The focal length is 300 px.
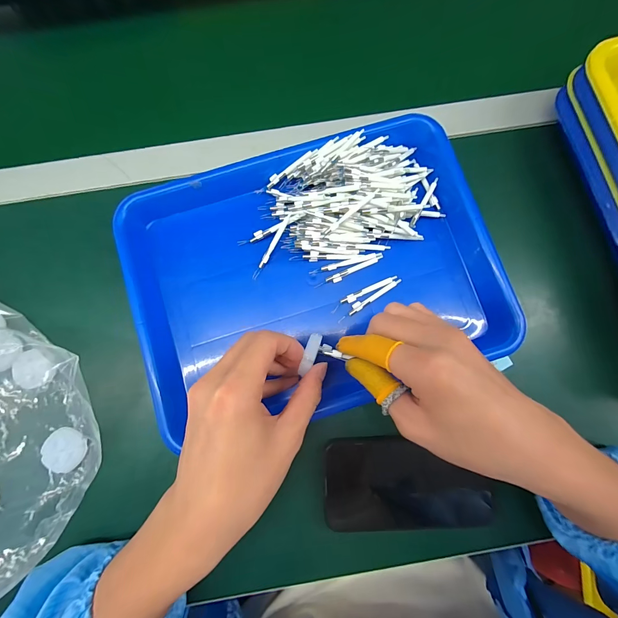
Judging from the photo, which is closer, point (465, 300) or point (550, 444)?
point (550, 444)

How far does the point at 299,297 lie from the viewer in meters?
0.29

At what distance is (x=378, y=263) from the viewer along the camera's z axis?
0.29 meters

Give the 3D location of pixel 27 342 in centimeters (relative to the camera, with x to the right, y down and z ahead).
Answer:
(-26.2, 3.1, 28.0)

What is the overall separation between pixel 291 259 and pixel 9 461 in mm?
318

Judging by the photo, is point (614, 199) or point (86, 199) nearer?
point (614, 199)

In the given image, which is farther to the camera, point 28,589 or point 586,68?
point 586,68

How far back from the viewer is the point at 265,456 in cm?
18.8

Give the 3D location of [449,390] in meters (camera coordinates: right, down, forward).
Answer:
(0.080, 0.046, 0.169)

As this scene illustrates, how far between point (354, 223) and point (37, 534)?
39.0 cm

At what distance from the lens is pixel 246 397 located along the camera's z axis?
0.577ft

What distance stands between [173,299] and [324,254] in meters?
0.15

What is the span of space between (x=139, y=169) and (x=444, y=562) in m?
0.68

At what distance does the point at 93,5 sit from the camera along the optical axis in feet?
1.43

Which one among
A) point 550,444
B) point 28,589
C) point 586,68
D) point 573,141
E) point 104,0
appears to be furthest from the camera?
point 104,0

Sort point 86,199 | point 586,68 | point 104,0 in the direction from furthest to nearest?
1. point 104,0
2. point 86,199
3. point 586,68

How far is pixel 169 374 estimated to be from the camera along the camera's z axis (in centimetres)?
26.7

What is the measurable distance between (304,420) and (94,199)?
0.34m

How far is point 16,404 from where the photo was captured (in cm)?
28.1

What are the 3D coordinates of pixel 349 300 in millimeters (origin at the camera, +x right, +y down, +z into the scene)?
(39, -9, 286)

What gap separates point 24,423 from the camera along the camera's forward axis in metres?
0.28

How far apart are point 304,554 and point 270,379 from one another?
0.599 ft

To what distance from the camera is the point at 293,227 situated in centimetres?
29.0
